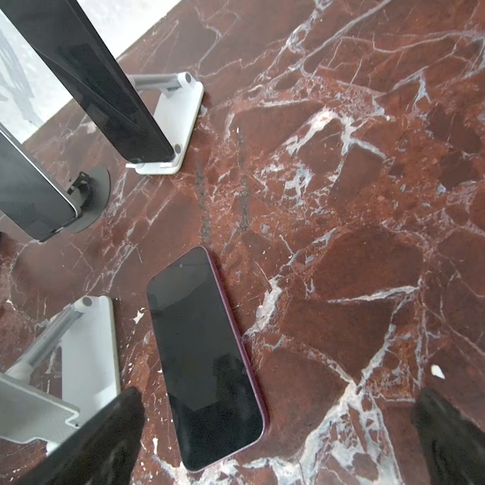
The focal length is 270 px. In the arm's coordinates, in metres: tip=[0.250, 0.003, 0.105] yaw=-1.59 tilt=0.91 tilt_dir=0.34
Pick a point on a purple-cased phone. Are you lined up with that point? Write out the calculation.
Purple-cased phone: at (216, 275)
Going straight down, the gripper lands at: (333, 380)
Offset right in the picture ~ -0.087 m
Offset up in the picture ~ 0.072 m
Picture right, in the arm's axes = (cos(yaw), sin(yaw)) = (cos(-1.59), sin(-1.59)) = (-0.019, -1.000)
Picture up, in the arm's axes = (-sin(yaw), cos(yaw)) = (1.000, -0.019)
Move = offset right * picture right + offset up * picture up = -0.087 * (-0.019, -1.000) + 0.072 * (1.000, -0.019) = (0.074, 0.086) m
Target = tip + move = (0.250, 0.003) + (0.074, 0.086) = (0.324, 0.089) m
Length of the move = sqrt(0.074**2 + 0.086**2) = 0.113 m
Lined up (within 0.02 m)? 0.113 >= 0.02, so no
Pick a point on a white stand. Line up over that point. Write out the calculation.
White stand: at (178, 105)
Going straight down, the gripper lands at: (333, 380)
Offset right in the picture ~ -0.152 m
Offset up in the picture ~ 0.265 m
Picture right, in the arm's axes = (cos(yaw), sin(yaw)) = (cos(-1.59), sin(-1.59)) = (-0.019, -1.000)
Picture up, in the arm's axes = (-sin(yaw), cos(yaw)) = (1.000, -0.019)
Move = offset right * picture right + offset up * picture up = -0.152 * (-0.019, -1.000) + 0.265 * (1.000, -0.019) = (0.268, 0.147) m
Target = tip + move = (0.250, 0.003) + (0.268, 0.147) = (0.518, 0.150) m
Length of the move = sqrt(0.268**2 + 0.147**2) = 0.306 m
Lined up before the move (within 0.02 m)? 0.306 >= 0.02, so no
